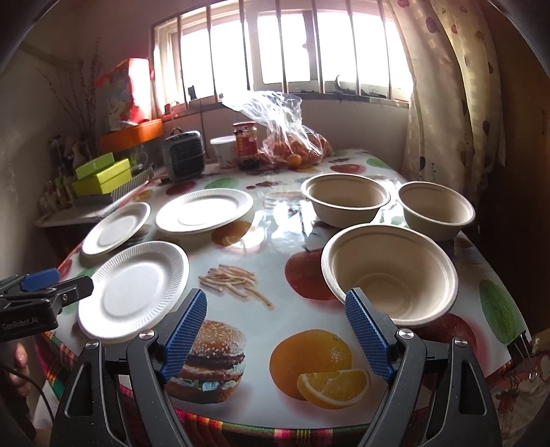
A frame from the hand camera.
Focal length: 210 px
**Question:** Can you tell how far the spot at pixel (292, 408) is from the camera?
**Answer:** 110 mm

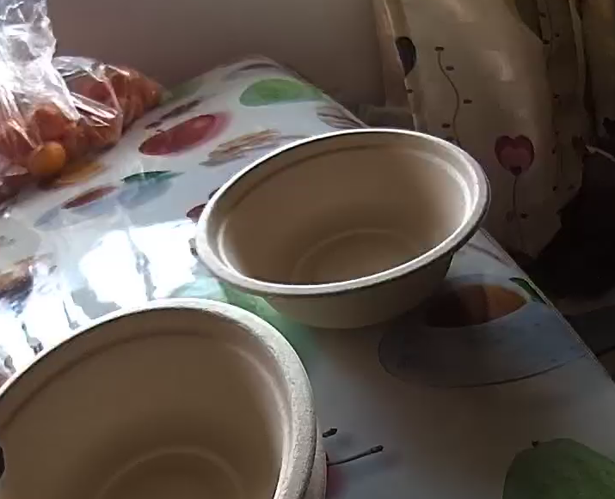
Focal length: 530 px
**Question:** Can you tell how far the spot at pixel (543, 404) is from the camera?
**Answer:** 184 mm

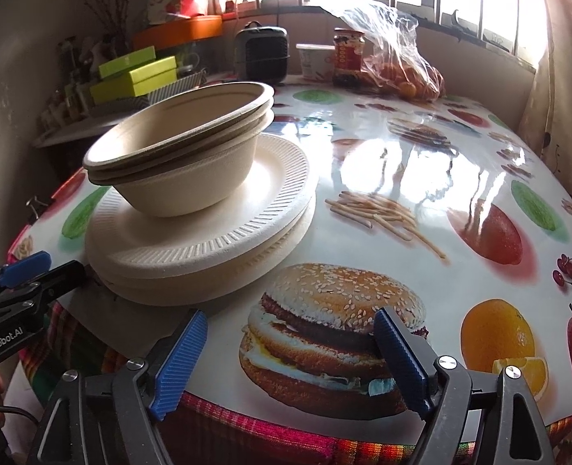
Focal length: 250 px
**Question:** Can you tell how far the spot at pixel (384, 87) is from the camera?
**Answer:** 441 mm

